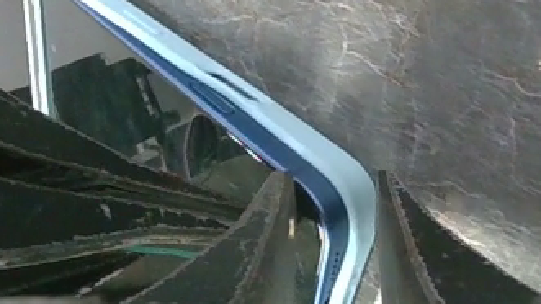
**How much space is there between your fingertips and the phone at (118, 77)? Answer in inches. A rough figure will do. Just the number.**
4

